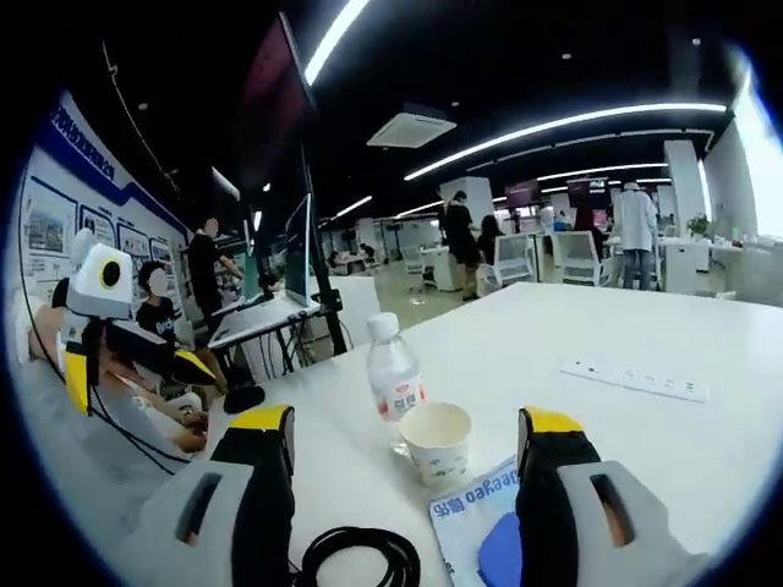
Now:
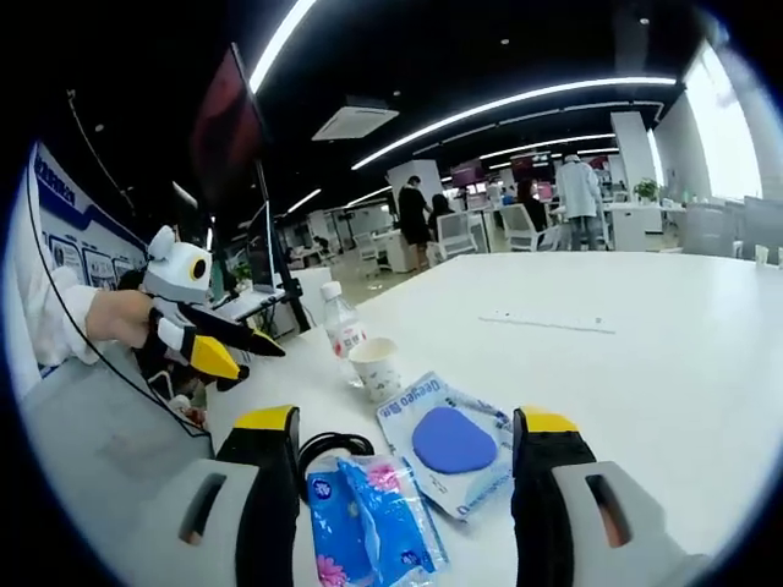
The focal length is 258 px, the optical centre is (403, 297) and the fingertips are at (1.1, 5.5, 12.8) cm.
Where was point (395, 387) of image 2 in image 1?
[459, 473]
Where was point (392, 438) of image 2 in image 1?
[449, 551]
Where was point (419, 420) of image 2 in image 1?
[489, 528]
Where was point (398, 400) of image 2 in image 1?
[462, 495]
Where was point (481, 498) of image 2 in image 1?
out of view
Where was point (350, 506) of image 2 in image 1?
out of view
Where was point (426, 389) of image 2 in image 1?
[502, 482]
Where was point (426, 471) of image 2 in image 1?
out of view
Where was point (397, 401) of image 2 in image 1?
[460, 496]
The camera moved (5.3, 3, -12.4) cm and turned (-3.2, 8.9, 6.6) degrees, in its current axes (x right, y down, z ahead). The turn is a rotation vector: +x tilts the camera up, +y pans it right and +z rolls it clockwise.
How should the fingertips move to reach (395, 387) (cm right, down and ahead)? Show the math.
Same point in image 1: (459, 473)
Lens distortion: too large to triangulate
Depth by eye ≈ 35.0 cm
Right of the camera ≈ -1.1 cm
Down from the camera ≈ 12.6 cm
Offset = (right, down, depth) - fingertips = (-1.1, 12.6, 35.0) - (1.1, 5.5, 12.8) = (-2.2, 7.1, 22.2) cm
Between the fingers? no
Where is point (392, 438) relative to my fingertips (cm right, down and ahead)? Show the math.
Same point in image 1: (449, 551)
Lens distortion: too large to triangulate
Depth by eye ≈ 27.5 cm
Right of the camera ≈ -1.4 cm
Down from the camera ≈ 16.8 cm
Offset = (right, down, depth) - fingertips = (-1.4, 16.8, 27.5) - (1.1, 5.5, 12.8) = (-2.5, 11.3, 14.7) cm
Between the fingers? no
